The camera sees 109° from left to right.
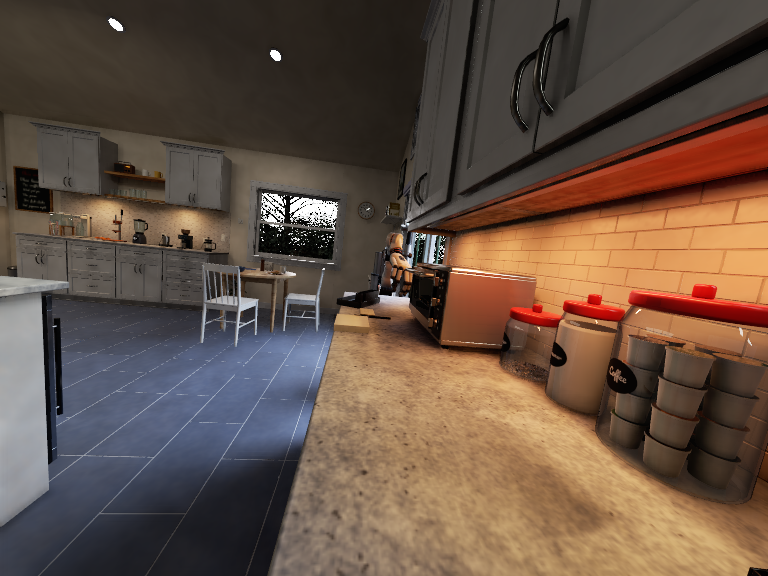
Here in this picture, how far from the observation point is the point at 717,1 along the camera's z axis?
23.7 cm

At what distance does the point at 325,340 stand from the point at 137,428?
6.683ft

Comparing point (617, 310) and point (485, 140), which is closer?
point (617, 310)

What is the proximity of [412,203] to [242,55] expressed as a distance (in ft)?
10.210

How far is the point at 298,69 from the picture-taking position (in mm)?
3157

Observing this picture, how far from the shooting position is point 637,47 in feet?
1.001

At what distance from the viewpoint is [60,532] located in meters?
1.033

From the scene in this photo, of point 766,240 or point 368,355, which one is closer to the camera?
point 766,240

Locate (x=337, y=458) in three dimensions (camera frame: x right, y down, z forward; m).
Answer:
(-0.059, 0.215, 0.344)

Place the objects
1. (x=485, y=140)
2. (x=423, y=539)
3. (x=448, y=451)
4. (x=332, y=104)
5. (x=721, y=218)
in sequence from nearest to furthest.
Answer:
(x=423, y=539) < (x=448, y=451) < (x=721, y=218) < (x=485, y=140) < (x=332, y=104)

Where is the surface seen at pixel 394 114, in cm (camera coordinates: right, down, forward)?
(14.0, -232.0, 365.1)

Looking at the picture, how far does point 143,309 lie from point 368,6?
4671 millimetres

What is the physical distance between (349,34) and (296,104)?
45.63 inches

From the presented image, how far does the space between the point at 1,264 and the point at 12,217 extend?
74.6cm

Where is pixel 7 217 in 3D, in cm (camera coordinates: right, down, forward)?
(-583.7, -109.3, 423.3)

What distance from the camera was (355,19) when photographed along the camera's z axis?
265.5 centimetres

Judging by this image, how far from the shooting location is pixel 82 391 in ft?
6.235

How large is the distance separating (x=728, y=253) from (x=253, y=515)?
170.2cm

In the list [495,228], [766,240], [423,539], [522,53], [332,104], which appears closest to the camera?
[423,539]

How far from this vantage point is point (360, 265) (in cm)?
491.2

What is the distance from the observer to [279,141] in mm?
4252

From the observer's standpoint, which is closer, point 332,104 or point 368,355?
point 368,355

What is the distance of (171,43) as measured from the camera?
2.975m
